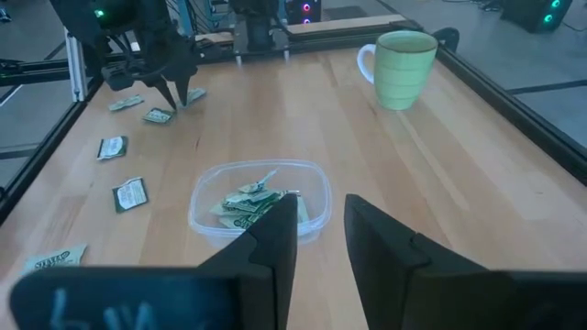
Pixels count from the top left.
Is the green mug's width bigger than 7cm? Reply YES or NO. YES
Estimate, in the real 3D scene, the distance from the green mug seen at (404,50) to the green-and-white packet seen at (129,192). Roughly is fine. 42cm
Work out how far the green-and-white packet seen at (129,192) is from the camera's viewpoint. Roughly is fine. 39cm
